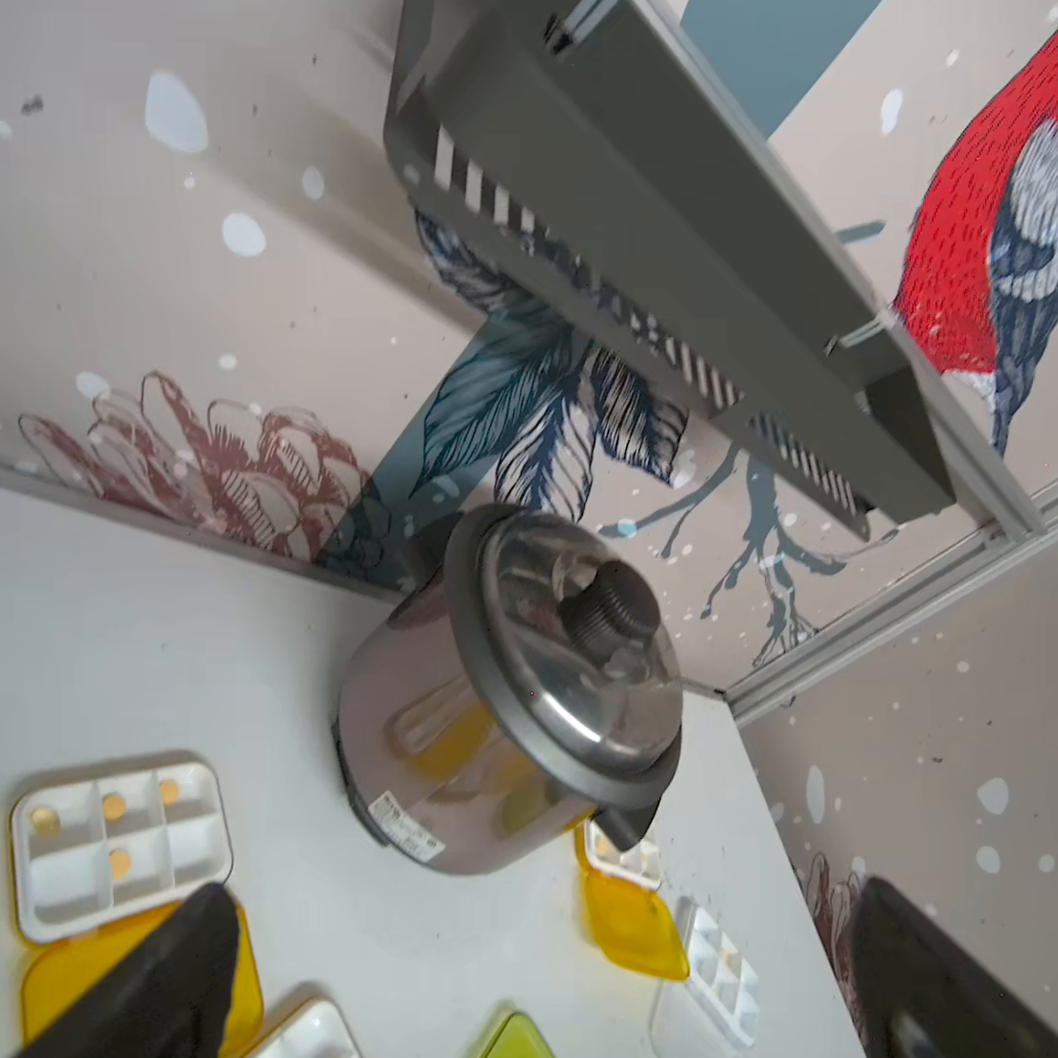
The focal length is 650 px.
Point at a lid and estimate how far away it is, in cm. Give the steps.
Pixel: (558, 629)
Edges: (514, 507), (625, 807)
Size in pixels = √((625 - 514)² + (807 - 507)²) = 320 px
Real size ≈ 18.3 cm
Depth = focal length · real size / size in pixels = 650 · 18.3 / 320 = 37.2 cm
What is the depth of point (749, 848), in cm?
73.9
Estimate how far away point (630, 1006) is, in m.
0.50
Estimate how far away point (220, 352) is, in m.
0.42
